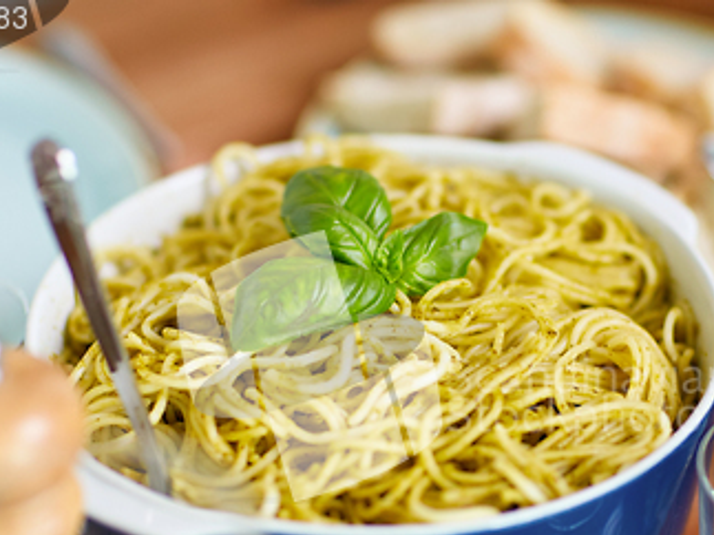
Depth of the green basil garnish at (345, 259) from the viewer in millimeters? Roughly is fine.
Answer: 554 mm or so.
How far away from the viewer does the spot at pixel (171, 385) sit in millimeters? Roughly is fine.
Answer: Roughly 538 mm from the viewpoint.
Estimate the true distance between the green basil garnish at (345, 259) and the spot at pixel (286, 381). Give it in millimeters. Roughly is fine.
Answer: roughly 51 mm
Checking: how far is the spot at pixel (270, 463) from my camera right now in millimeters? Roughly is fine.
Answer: 521 mm from the camera.
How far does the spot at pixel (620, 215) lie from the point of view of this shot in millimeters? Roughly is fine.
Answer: Approximately 646 mm.
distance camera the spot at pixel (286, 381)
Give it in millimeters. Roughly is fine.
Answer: About 539 mm.
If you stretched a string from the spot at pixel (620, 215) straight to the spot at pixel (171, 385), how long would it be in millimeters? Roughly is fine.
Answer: About 215 mm, straight-line.
